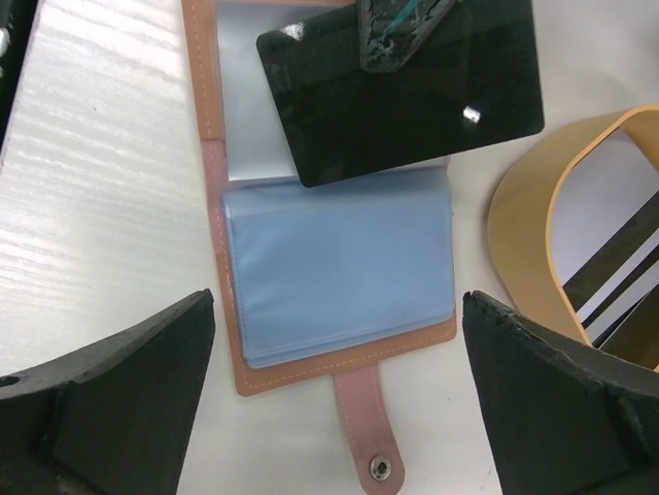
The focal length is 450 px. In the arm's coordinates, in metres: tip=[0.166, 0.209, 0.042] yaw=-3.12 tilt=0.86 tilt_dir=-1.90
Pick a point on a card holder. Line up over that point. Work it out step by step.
Card holder: at (340, 248)
Spot straight below the gripper: (312, 285)
Offset right in the picture ≈ 0.011 m
Offset up in the picture ≈ 0.014 m
Picture right, in the arm's axes = (cos(yaw), sin(yaw)) = (cos(-3.12), sin(-3.12)) = (-1.000, -0.022)
Picture up, in the arm's axes = (-sin(yaw), cos(yaw)) = (0.022, -1.000)
Move = offset right × picture right + offset up × picture up = 0.011 × (-1.000, -0.022) + 0.014 × (0.022, -1.000) = (-0.011, -0.014) m
New position = tip + move = (0.166, 0.209) + (-0.011, -0.014) = (0.155, 0.195) m
Distance to move = √((-0.011)² + (-0.014)²) = 0.018 m
Lined up to begin with (within 0.02 m)? 0.018 < 0.02, so yes
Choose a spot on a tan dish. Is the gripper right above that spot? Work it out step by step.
Tan dish: at (525, 218)
Spot straight below the gripper: (312, 285)
Offset right in the picture ≈ 0.084 m
Offset up in the picture ≈ 0.026 m
Picture right, in the arm's axes = (cos(yaw), sin(yaw)) = (cos(-3.12), sin(-3.12)) = (-1.000, -0.022)
Picture up, in the arm's axes = (-sin(yaw), cos(yaw)) = (0.022, -1.000)
Move = offset right × picture right + offset up × picture up = 0.084 × (-1.000, -0.022) + 0.026 × (0.022, -1.000) = (-0.083, -0.028) m
New position = tip + move = (0.166, 0.209) + (-0.083, -0.028) = (0.083, 0.181) m
Distance to move = √((-0.083)² + (-0.028)²) = 0.088 m
Lined up (within 0.02 m)? 0.088 ≥ 0.02, so no
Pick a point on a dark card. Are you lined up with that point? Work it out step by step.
Dark card: at (402, 93)
Spot straight below the gripper: (312, 285)
Offset right in the picture ≈ 0.019 m
Offset up in the picture ≈ 0.068 m
Picture right, in the arm's axes = (cos(yaw), sin(yaw)) = (cos(-3.12), sin(-3.12)) = (-1.000, -0.022)
Picture up, in the arm's axes = (-sin(yaw), cos(yaw)) = (0.022, -1.000)
Move = offset right × picture right + offset up × picture up = 0.019 × (-1.000, -0.022) + 0.068 × (0.022, -1.000) = (-0.018, -0.068) m
New position = tip + move = (0.166, 0.209) + (-0.018, -0.068) = (0.148, 0.141) m
Distance to move = √((-0.018)² + (-0.068)²) = 0.070 m
Lined up (within 0.02 m)? 0.070 ≥ 0.02, so no
